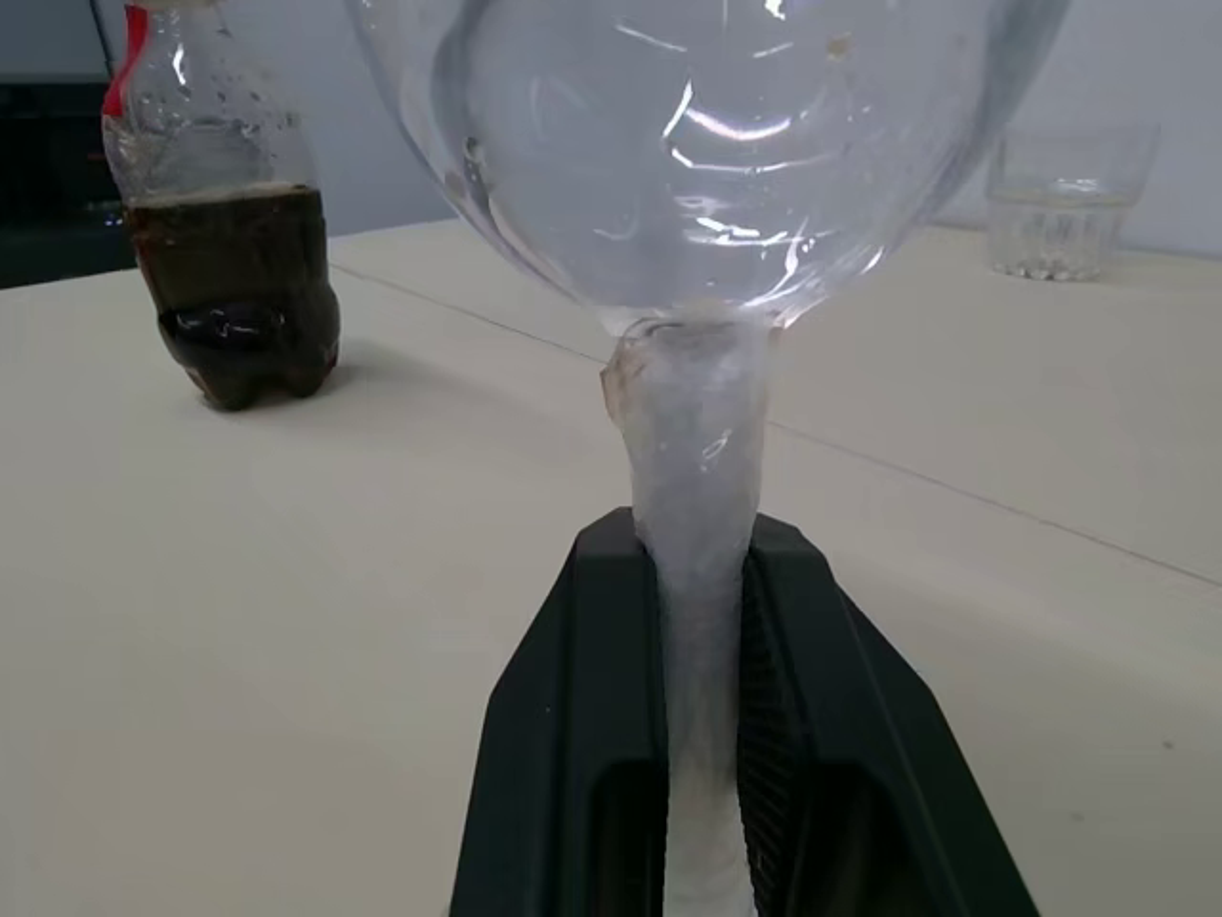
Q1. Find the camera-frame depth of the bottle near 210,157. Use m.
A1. 0.294 m

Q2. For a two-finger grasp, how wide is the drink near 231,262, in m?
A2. 0.068 m

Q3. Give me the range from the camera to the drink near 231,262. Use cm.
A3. 30.6 cm

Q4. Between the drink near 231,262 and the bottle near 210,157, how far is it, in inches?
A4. 1.6 in

